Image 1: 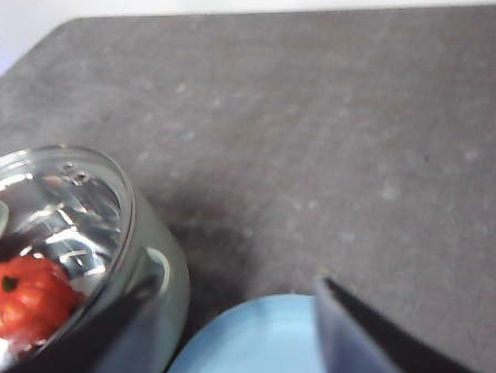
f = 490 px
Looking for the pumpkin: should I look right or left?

left

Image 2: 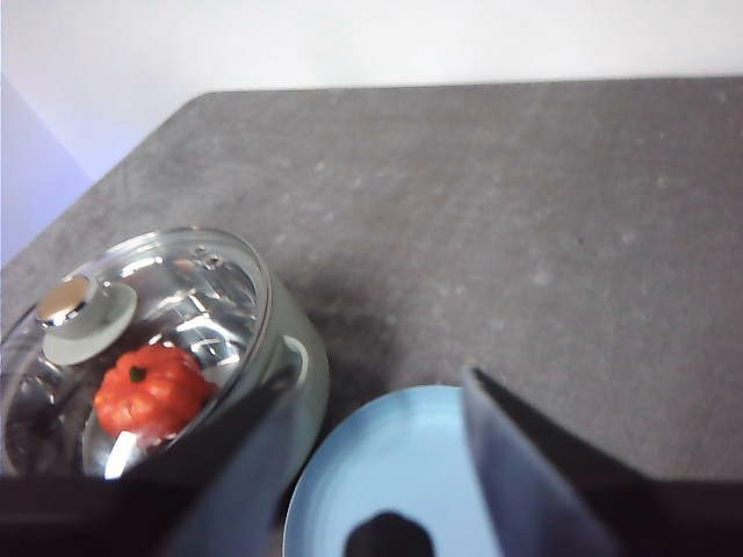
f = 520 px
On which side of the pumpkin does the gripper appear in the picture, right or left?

right

